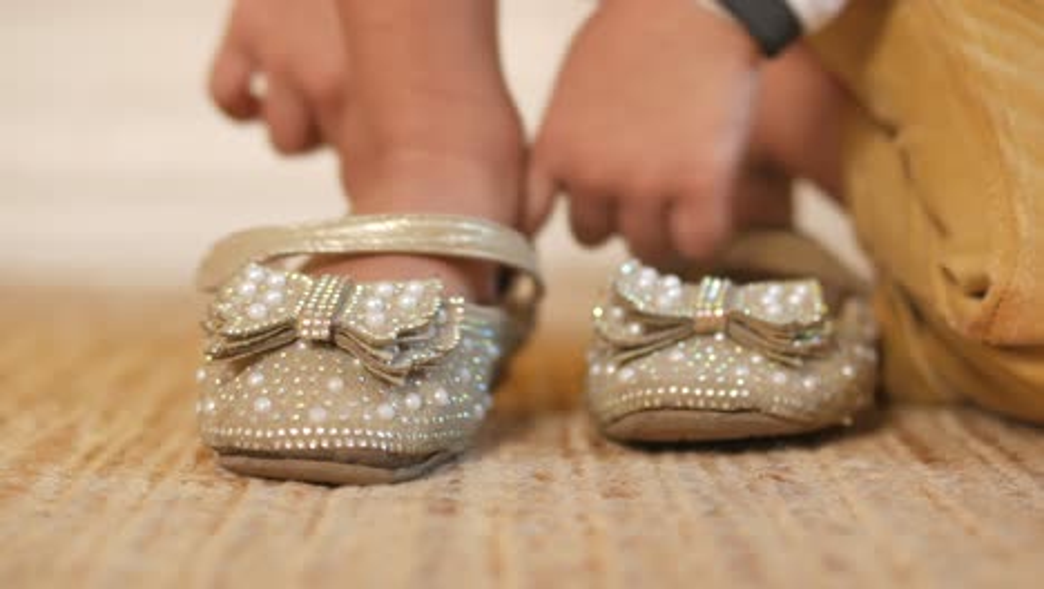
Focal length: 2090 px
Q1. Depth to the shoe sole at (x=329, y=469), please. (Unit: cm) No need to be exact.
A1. 43 centimeters

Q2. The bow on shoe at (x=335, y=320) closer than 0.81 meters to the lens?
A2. yes

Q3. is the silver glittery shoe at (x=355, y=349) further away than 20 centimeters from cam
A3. yes

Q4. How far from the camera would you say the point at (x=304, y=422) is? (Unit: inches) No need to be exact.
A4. 17 inches

